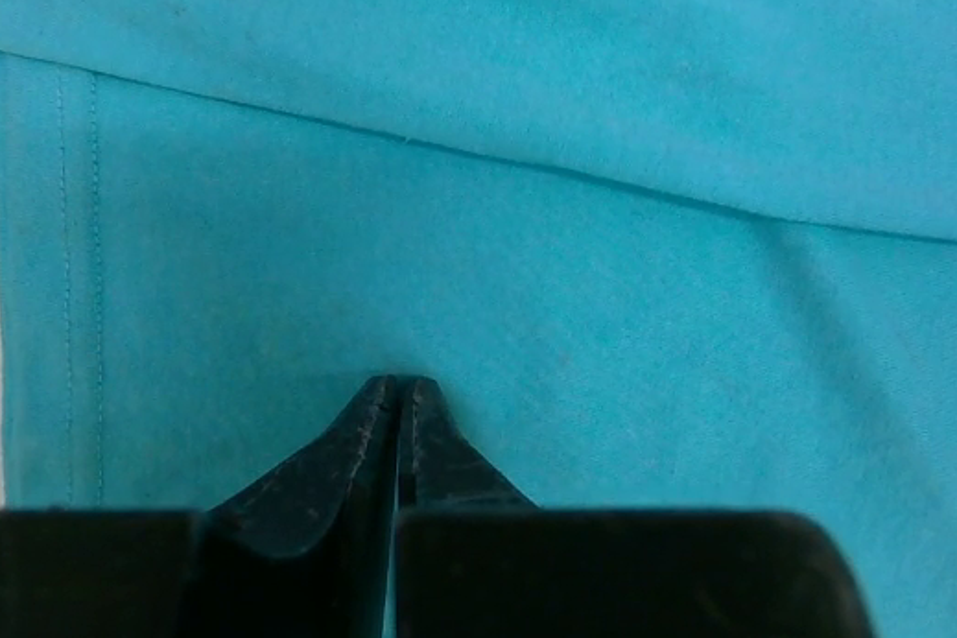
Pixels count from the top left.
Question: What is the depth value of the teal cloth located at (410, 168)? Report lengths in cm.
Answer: about 14.6 centimetres

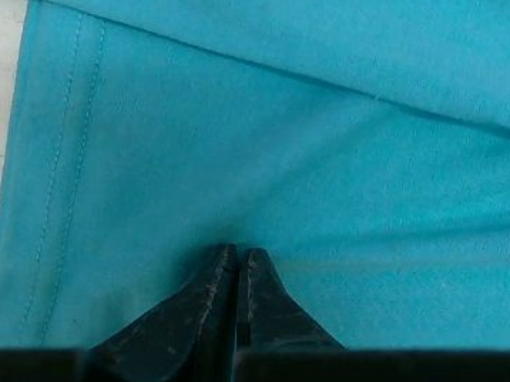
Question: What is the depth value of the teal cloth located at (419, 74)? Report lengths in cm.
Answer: about 13.9 centimetres

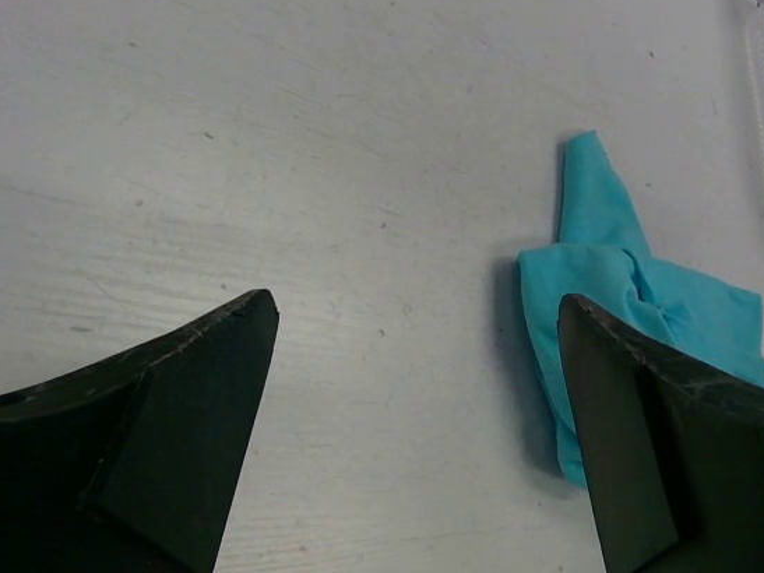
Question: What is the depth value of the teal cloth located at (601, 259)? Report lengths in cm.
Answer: about 31.0 centimetres

